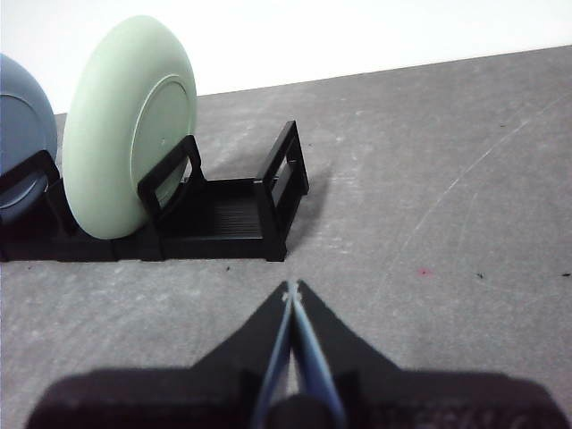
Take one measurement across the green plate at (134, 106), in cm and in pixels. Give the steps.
Physical size ≈ 17.2 cm
Edge pixels: (76, 219), (173, 34)
Size in the image = √((173 - 76)² + (219 - 34)²) = 209 px
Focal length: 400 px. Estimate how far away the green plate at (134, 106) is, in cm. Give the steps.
Depth = focal length · physical size / size in the image = 400 · 17.2 / 209 = 32.9 cm
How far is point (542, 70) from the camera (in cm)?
57.5
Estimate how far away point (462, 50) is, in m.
0.687
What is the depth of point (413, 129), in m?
0.497
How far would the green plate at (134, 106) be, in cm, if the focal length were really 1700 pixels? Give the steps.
Depth = focal length · physical size / size in the image = 1700 · 17.2 / 209 = 139.9 cm
